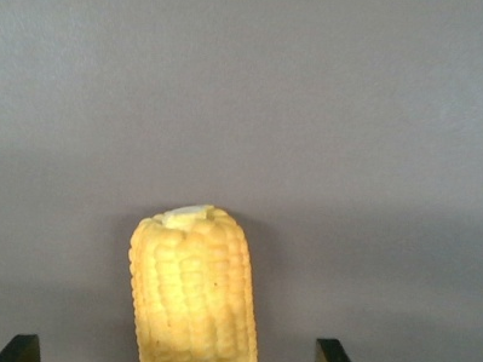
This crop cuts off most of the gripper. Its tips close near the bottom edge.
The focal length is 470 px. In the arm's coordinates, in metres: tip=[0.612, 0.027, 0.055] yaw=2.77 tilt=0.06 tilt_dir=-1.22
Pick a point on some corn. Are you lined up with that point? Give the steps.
Corn: at (195, 322)
Spot straight below the gripper: (185, 332)
Error right in the image ≈ 0.004 m
Error up in the image ≈ 0.005 m
Image right, in the arm's axes = (cos(yaw), sin(yaw)) = (cos(2.77), sin(2.77)) = (-0.932, 0.363)
Image up, in the arm's axes = (-sin(yaw), cos(yaw)) = (-0.363, -0.932)
Move = error right · image right + error up · image up = 0.004 · (-0.932, 0.363) + 0.005 · (-0.363, -0.932) = (-0.006, -0.003) m
Target = tip + move = (0.612, 0.027) + (-0.006, -0.003) = (0.606, 0.024) m
Length of the move = √((-0.006)² + (-0.003)²) = 0.007 m
Lined up (within 0.02 m)? 0.007 < 0.02, so yes
